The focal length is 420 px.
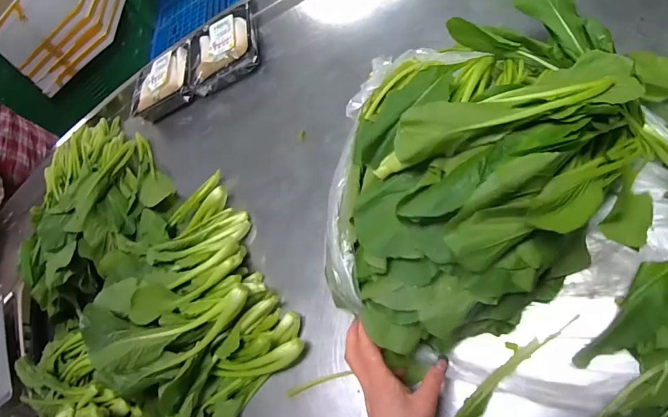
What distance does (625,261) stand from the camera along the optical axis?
0.36m

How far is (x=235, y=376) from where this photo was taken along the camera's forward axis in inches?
19.70

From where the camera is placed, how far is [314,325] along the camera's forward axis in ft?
1.64

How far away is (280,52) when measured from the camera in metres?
0.71

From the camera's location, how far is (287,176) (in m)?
0.59

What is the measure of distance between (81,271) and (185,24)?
5.624 feet

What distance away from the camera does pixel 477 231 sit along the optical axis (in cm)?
30.8

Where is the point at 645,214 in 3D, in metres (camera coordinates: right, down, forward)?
(0.228, 0.012, 0.254)

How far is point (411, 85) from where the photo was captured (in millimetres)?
438

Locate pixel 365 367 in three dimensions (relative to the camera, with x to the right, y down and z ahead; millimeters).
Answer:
(24, 151, 383)

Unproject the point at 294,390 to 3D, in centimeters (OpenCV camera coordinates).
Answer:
(-5.8, 22.1, 48.2)

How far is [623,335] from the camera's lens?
1.046 feet

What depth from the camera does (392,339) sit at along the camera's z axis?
1.229ft
